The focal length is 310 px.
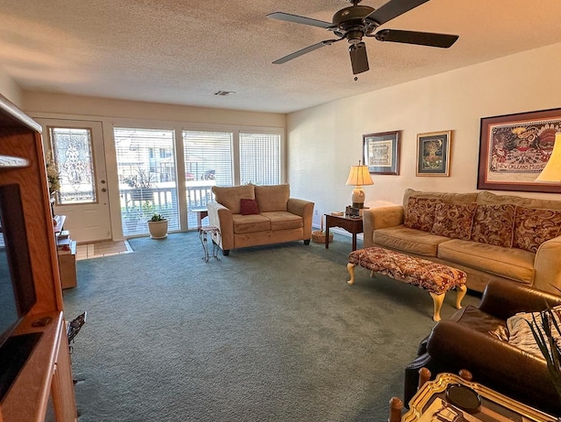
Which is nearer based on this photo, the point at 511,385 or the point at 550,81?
the point at 511,385

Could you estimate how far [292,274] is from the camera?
11.9ft

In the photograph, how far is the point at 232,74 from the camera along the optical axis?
3753 mm

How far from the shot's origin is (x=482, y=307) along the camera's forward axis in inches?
73.6

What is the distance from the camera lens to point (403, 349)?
2.15m

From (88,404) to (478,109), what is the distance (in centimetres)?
440

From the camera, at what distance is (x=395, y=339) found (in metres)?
2.27

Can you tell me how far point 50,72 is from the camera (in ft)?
11.8

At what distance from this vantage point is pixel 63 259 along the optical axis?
3197 mm

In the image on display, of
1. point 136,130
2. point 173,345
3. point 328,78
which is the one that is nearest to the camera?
point 173,345

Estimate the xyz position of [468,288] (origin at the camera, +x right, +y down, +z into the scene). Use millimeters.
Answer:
(1811, 748, 2984)

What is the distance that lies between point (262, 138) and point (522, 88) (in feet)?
14.8

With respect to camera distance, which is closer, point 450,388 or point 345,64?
point 450,388

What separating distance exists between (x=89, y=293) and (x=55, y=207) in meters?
2.54

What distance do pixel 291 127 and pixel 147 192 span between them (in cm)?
319

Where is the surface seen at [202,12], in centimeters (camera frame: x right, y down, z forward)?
(-57, -143, 223)

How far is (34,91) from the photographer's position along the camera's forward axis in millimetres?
4500

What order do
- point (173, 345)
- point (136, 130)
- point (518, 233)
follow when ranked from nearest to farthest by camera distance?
point (173, 345) → point (518, 233) → point (136, 130)

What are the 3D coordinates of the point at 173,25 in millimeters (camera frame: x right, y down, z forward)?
(-841, -1453, 2420)

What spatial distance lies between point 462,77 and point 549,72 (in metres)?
0.84

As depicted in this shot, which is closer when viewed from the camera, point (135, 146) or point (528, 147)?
point (528, 147)

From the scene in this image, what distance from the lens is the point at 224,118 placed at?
241 inches

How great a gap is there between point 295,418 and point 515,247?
2.63 m
